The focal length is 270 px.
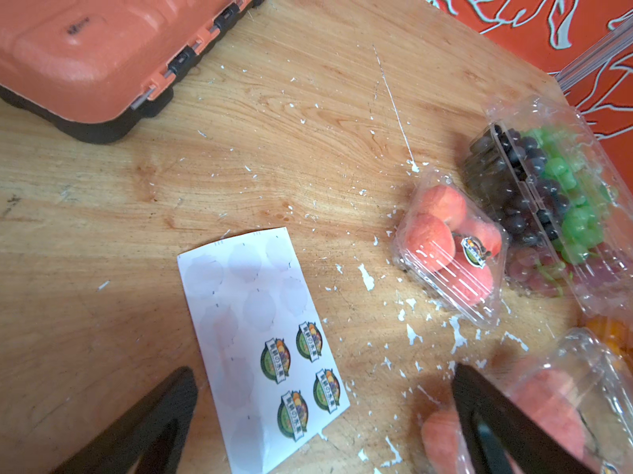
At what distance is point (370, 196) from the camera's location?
24.2cm

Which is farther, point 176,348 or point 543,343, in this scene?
point 543,343

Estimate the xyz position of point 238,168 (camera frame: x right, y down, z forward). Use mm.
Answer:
(-57, -48, 197)

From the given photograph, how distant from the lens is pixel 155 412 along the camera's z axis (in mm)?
75

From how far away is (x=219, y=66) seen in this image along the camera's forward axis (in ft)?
0.726

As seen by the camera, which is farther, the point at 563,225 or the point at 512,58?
the point at 512,58

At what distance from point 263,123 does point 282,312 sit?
0.144 metres

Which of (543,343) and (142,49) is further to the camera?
(543,343)

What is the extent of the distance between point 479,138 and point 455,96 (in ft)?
0.429

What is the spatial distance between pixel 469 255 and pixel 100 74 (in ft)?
0.817

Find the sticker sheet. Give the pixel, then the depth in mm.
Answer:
(250,328), 163 mm

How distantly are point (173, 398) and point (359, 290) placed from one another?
0.142 meters

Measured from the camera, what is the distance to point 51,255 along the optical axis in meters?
0.138

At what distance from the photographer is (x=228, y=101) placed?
0.699 ft

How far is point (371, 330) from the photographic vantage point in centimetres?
19.6

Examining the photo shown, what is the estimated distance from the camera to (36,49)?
0.368ft

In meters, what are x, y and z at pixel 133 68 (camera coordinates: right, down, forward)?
(-0.094, -0.082, 0.136)

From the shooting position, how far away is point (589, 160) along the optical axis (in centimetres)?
27.8
